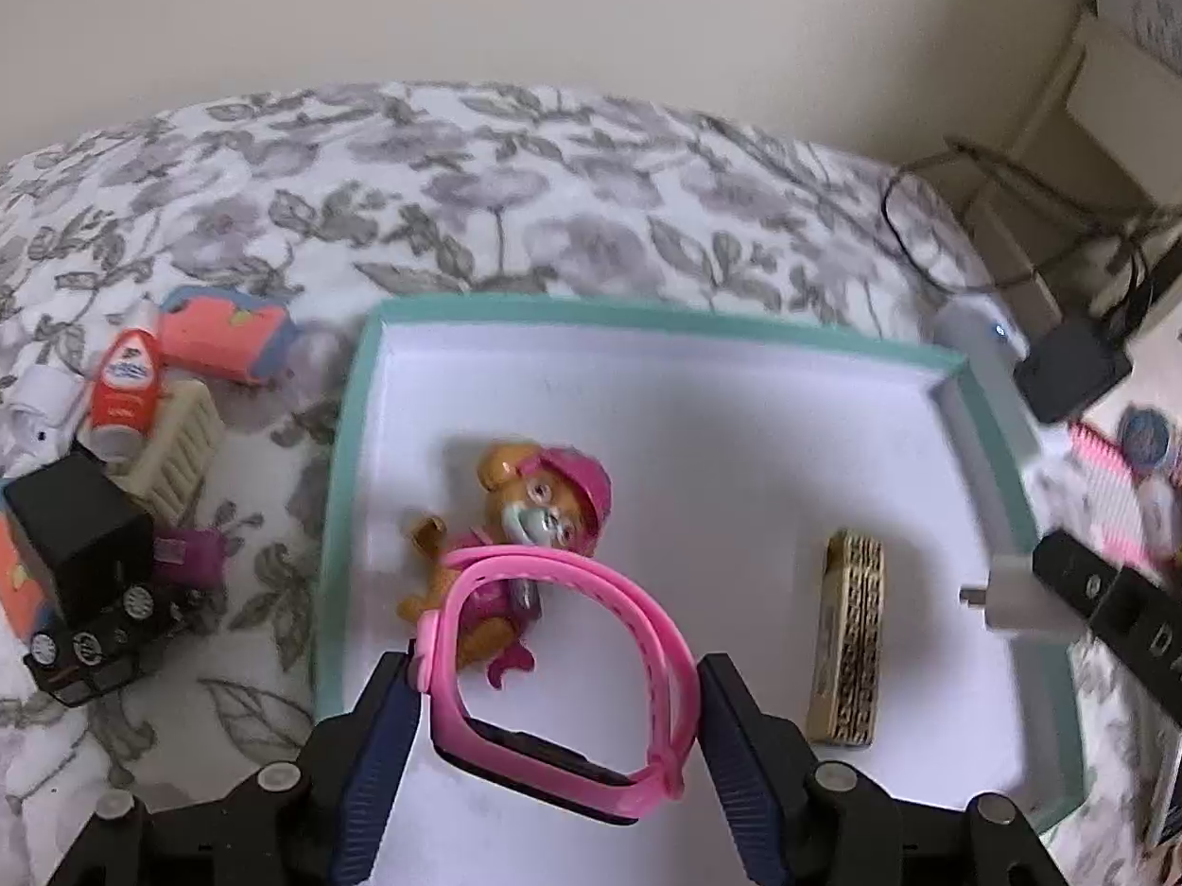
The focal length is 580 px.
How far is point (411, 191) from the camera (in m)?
0.28
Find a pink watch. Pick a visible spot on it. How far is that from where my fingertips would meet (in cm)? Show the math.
Where the fingertips would meet: pixel (550, 669), depth ≈ 13.1 cm
Pink watch: pixel (530, 766), depth ≈ 10.7 cm
Ahead = object depth - fingertip depth = 10.7 - 13.1 = -2.4 cm
Right of the fingertips ≈ -0.4 cm
Down from the fingertips ≈ 1.4 cm
Distance = sqrt(ahead^2 + right^2 + down^2) = sqrt((-2.4)^2 + (-0.4)^2 + 1.4^2) = 2.8 cm
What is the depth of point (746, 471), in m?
0.22
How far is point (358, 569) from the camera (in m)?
0.19
